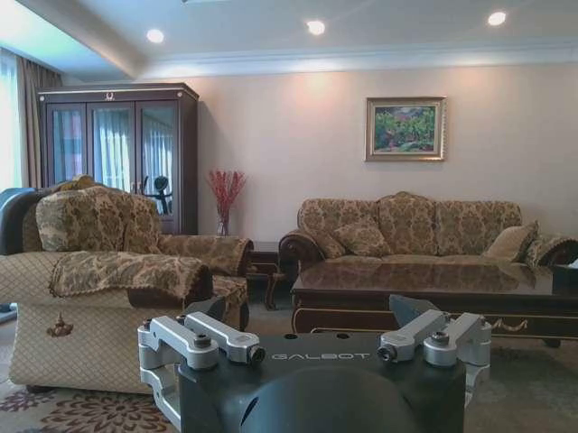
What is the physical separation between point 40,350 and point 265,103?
9.294 feet

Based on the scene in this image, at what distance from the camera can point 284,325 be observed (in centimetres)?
254.1

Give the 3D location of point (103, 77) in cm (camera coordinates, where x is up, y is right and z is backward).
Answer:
(153.4, -196.1, -371.4)

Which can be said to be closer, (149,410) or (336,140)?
(149,410)

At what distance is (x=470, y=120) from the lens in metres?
3.380

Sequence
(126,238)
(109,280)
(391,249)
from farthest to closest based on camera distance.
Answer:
(391,249)
(126,238)
(109,280)

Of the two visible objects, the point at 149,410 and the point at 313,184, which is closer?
the point at 149,410

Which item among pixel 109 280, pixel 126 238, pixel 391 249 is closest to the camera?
pixel 109 280

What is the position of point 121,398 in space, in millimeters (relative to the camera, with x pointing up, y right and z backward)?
(-774, -740, -1554)

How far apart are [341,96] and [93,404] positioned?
10.350ft

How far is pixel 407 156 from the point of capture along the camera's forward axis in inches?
136.11

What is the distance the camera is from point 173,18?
2.910 metres

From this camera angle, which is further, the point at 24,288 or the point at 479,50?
the point at 479,50

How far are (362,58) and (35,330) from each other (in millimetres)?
3373

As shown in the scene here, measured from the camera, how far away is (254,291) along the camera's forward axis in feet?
11.429

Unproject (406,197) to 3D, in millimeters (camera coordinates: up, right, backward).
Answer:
(236, 1089, -3307)

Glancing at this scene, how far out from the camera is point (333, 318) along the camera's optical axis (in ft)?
5.303

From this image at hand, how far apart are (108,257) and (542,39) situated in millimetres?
3987

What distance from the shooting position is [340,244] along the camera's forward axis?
9.921 feet

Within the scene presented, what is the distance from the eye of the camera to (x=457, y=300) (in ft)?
5.041

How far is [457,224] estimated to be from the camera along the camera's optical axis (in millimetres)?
3120

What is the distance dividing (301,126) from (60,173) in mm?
2420

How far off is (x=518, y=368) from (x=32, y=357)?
236.0cm
